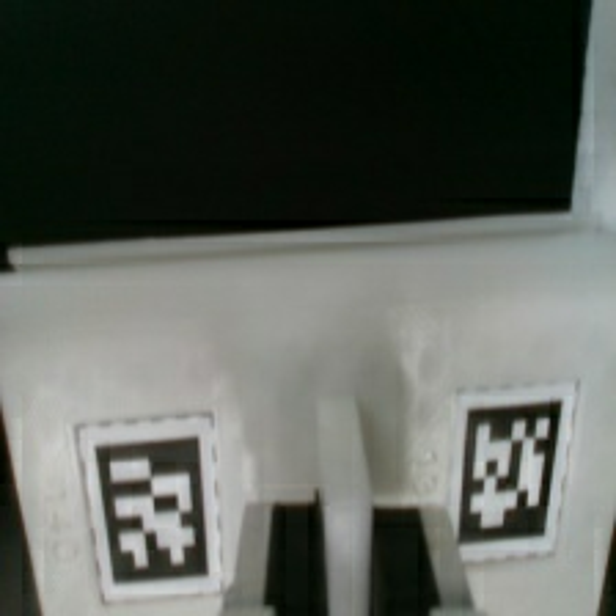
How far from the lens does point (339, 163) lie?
10.6cm

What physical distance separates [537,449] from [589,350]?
1.5cm

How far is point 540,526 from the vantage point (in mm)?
94

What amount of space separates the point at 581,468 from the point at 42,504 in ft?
0.361

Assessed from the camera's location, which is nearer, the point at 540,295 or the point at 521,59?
the point at 540,295

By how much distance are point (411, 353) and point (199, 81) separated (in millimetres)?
59

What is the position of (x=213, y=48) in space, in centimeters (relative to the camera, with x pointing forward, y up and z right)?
(9.9, 3.3, -2.3)

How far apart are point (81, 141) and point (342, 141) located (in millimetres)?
61

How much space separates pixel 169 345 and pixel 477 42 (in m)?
0.079

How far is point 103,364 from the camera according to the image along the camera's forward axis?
0.080 m

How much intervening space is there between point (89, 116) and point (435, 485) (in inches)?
3.54

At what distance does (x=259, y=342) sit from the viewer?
8.2cm

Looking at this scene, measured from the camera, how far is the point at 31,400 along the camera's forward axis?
8.1 cm

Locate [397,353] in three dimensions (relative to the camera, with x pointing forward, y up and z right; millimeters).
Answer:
(84, -5, 16)

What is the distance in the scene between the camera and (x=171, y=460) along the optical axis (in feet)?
0.280

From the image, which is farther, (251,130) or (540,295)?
(251,130)

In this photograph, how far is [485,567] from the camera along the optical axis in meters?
0.095

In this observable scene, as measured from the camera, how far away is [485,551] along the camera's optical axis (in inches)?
3.71

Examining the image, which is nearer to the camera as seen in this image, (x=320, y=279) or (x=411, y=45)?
(x=320, y=279)

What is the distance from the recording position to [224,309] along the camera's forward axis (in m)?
0.080

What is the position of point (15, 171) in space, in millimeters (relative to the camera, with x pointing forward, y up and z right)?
(102, 17, -69)
